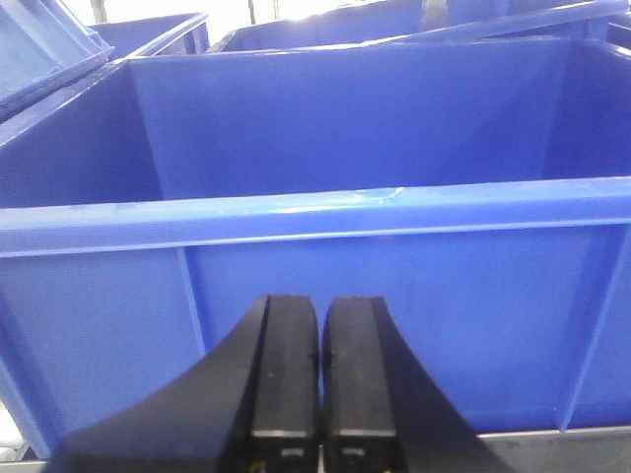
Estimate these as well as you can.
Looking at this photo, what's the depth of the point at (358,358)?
0.094 m
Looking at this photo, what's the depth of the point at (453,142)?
0.531 m
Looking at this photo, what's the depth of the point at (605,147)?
0.431 m
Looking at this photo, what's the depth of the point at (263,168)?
0.540 m
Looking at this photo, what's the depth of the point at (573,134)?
0.482 m
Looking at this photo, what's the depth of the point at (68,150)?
0.353 m
